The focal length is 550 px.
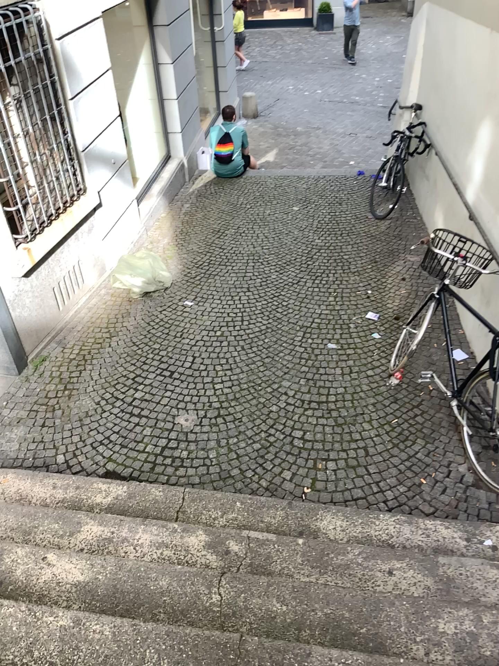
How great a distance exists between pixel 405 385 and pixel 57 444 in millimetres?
2367

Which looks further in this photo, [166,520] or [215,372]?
[215,372]

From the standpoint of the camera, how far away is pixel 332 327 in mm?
4516

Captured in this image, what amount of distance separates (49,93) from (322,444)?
3.12m

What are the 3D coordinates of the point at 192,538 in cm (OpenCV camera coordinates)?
(-26, 99, 256)

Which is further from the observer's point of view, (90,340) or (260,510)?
(90,340)

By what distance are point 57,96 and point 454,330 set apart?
343cm

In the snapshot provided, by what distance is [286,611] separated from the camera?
6.86ft

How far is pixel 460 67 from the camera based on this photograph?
4.48m

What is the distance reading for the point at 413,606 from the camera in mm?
2129

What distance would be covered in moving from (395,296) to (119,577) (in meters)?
3.37

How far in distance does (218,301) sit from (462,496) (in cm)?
260

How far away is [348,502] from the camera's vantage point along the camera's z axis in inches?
119

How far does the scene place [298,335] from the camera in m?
4.45

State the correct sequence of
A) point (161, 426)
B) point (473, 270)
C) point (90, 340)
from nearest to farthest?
point (161, 426)
point (473, 270)
point (90, 340)

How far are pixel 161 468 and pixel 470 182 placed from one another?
296 cm

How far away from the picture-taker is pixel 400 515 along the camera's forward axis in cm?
288

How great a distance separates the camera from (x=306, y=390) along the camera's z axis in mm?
3896

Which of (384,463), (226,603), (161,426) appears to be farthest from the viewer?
(161,426)

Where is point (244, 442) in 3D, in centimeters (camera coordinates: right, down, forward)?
(-3, 74, 349)

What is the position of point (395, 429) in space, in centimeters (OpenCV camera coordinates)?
(94, 66, 354)

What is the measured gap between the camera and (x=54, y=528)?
8.61 ft

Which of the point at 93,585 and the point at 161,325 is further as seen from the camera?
the point at 161,325
